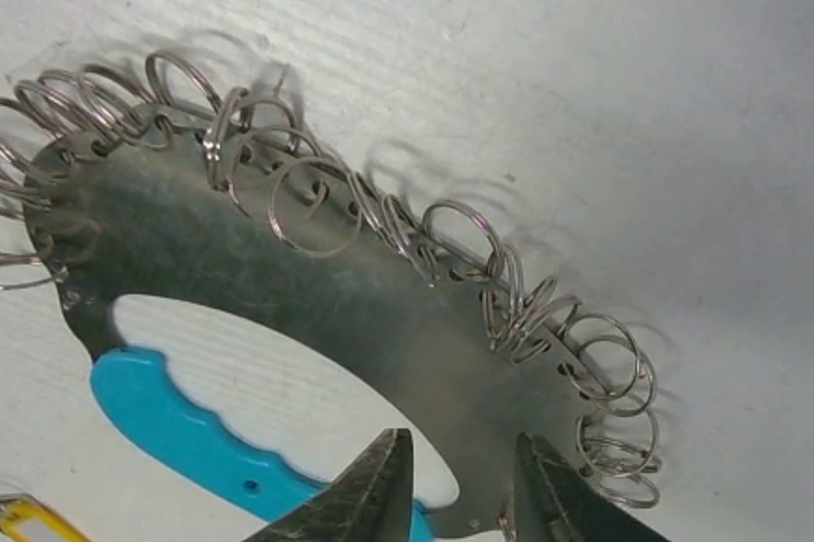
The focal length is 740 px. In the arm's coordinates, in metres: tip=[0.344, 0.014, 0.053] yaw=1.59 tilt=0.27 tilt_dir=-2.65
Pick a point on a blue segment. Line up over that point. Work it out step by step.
Blue segment: at (185, 436)
Where the gripper would land: (488, 316)
Gap right in the image ≈ -0.093 m
Gap up in the image ≈ -0.050 m
Image right, in the arm's axes = (cos(yaw), sin(yaw)) = (cos(1.59), sin(1.59)) = (-0.019, 1.000)
Image up, in the arm's axes = (-sin(yaw), cos(yaw)) = (-1.000, -0.019)
Move = gap right × image right + gap up × image up = -0.093 × (-0.019, 1.000) + (-0.050) × (-1.000, -0.019) = (0.052, -0.092) m
New position = tip + move = (0.344, 0.014) + (0.052, -0.092) = (0.396, -0.078) m
Distance to move = √(0.052² + (-0.092)²) = 0.106 m
Lined up before the move (within 0.02 m)? 0.106 ≥ 0.02, so no
